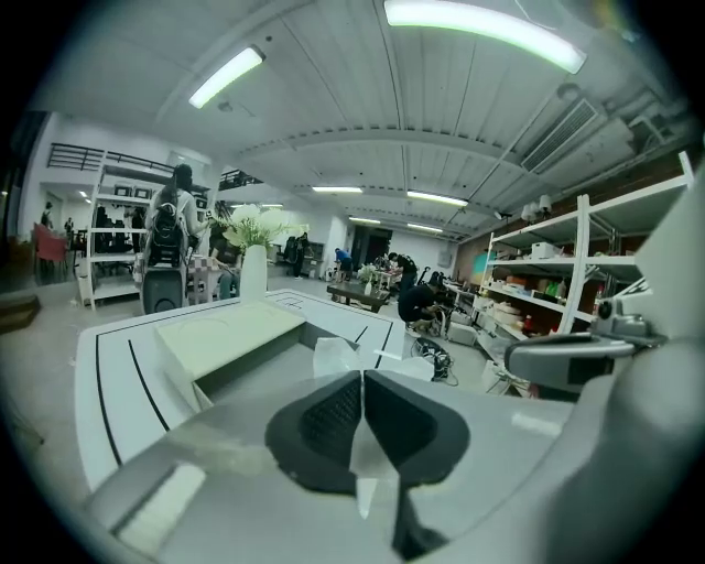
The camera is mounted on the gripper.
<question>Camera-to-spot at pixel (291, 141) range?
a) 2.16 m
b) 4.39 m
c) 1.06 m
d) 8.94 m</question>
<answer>a) 2.16 m</answer>
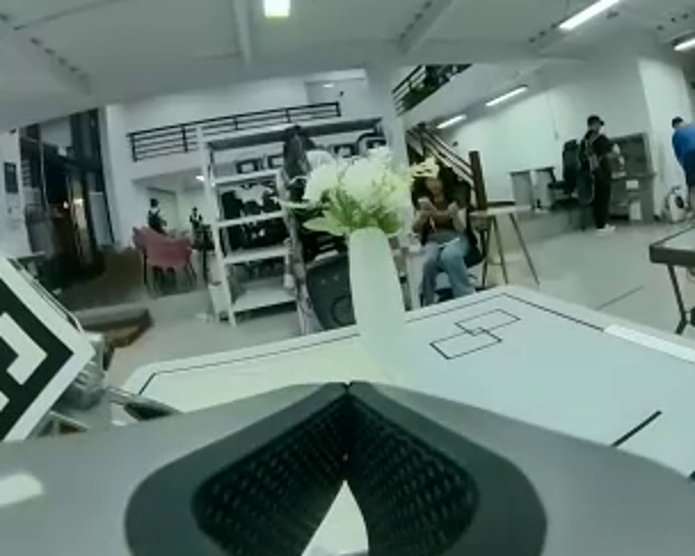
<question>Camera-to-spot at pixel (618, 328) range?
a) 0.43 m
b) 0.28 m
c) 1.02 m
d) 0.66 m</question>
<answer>a) 0.43 m</answer>
